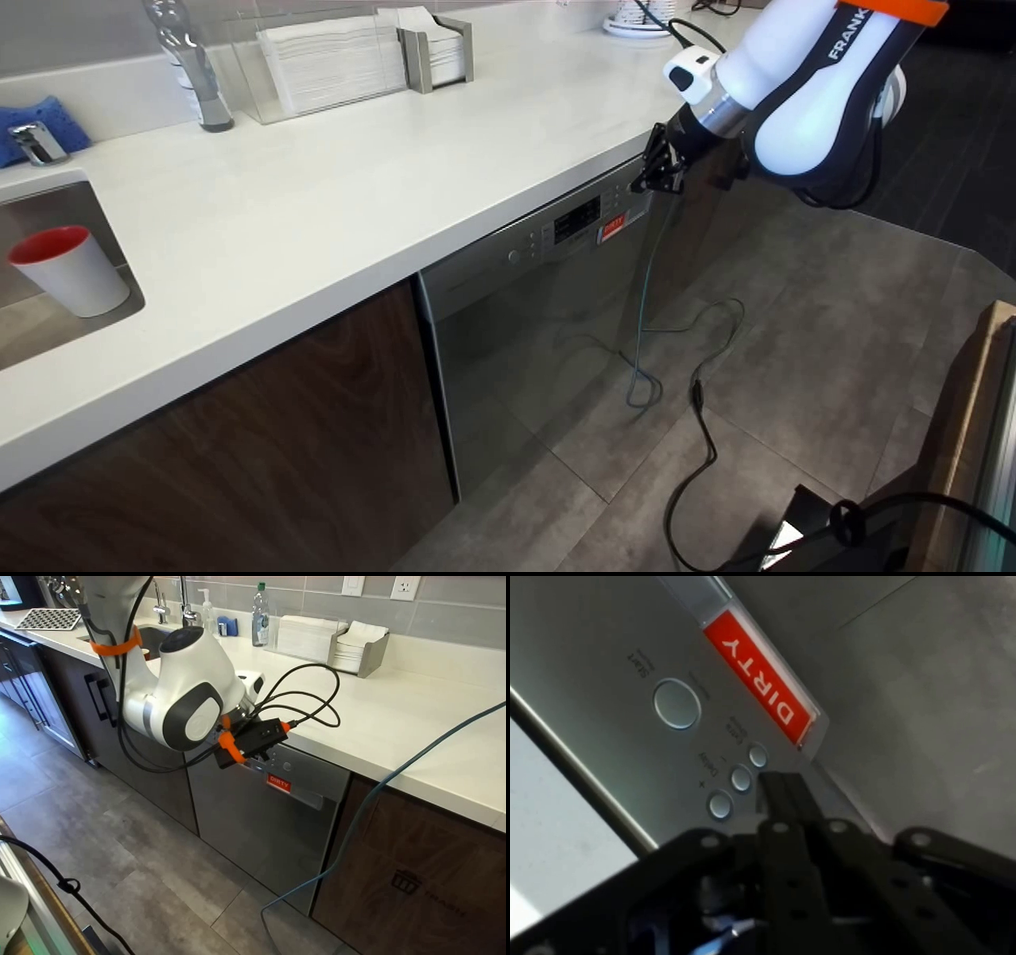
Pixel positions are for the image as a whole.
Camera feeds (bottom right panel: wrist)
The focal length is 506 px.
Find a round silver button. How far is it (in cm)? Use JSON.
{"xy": [676, 704], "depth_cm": 20.5}
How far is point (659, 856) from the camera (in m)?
0.114
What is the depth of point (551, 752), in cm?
17.3
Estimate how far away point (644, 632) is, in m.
0.209
